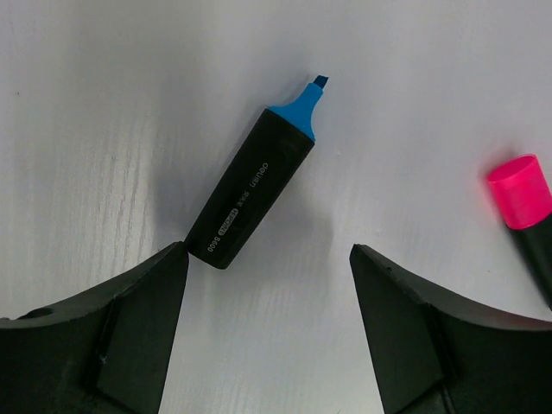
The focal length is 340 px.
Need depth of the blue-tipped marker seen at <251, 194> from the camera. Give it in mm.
147mm
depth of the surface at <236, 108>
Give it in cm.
15.6cm
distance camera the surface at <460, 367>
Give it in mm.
67mm
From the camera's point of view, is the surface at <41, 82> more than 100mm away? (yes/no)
yes
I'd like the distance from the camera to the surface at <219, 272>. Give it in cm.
16.8cm
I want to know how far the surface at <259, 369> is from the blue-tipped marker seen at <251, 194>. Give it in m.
0.099m
